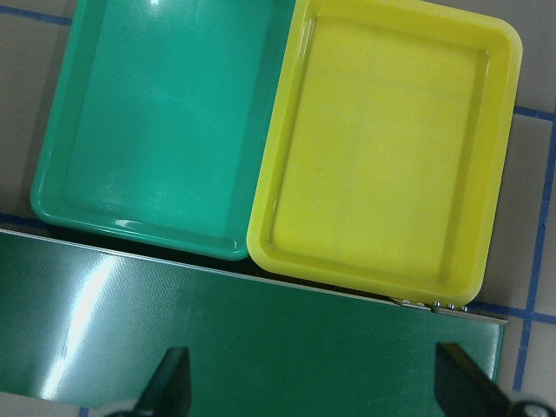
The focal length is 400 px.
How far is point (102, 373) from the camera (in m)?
0.387
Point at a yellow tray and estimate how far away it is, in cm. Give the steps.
Location: (382, 156)
Endpoints: (271, 121), (502, 170)
Apparent size = sqrt((502 - 271)**2 + (170 - 121)**2) = 236 px
True size ~ 25.9 cm
Distance = focal length * true size / apparent size = 400 * 25.9 / 236 = 43.9 cm
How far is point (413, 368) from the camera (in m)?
0.394
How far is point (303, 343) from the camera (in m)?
0.394
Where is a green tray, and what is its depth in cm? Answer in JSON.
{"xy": [157, 122], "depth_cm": 46.6}
